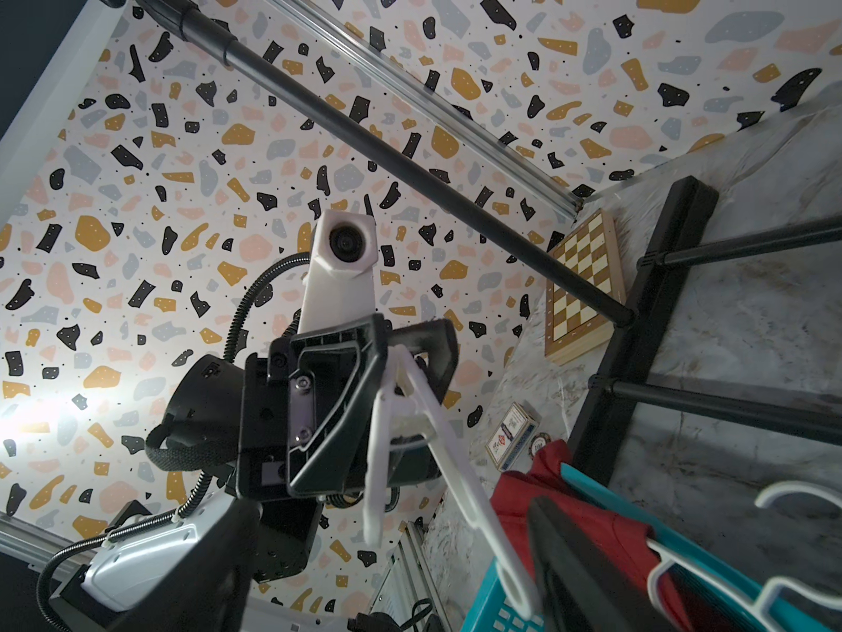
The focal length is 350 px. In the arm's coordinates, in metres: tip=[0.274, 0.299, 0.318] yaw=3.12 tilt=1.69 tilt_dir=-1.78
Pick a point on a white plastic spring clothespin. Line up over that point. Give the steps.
White plastic spring clothespin: at (466, 483)
Spot straight below the gripper: (394, 515)
Error right in the picture ≈ 0.017 m
Error up in the picture ≈ 0.001 m
Picture right, in the arm's axes = (cos(yaw), sin(yaw)) = (cos(3.12), sin(3.12)) = (-1.000, 0.022)
Picture up, in the arm's axes = (-sin(yaw), cos(yaw)) = (-0.022, -1.000)
Move = error right × picture right + error up × picture up = 0.017 × (-1.000, 0.022) + 0.001 × (-0.022, -1.000) = (-0.017, -0.001) m
Goal = tip + move = (0.274, 0.299) + (-0.017, -0.001) = (0.257, 0.298) m
Length of the move = √((-0.017)² + (-0.001)²) = 0.017 m
Lined up to begin with (within 0.02 m)? 0.017 < 0.02, so yes
